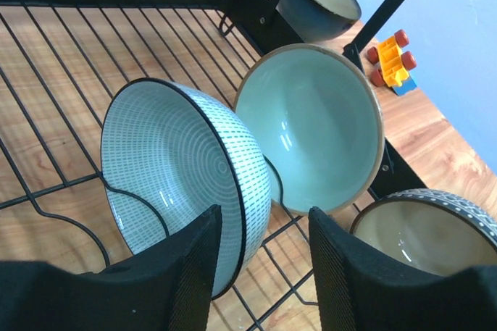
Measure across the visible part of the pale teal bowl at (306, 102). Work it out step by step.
Real size: about 11.6 cm
Edge pixels: (276, 49), (356, 199)
Apparent size = sqrt((356 - 276)^2 + (199 - 49)^2) = 170 px
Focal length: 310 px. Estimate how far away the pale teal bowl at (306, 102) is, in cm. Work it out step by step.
Depth = focal length * real size / apparent size = 310 * 11.6 / 170 = 21.2 cm
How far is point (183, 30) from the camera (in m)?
0.324
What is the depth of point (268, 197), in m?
0.140
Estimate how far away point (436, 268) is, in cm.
24.4
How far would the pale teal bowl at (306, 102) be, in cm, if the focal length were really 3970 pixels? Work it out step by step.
Depth = focal length * real size / apparent size = 3970 * 11.6 / 170 = 270.9 cm
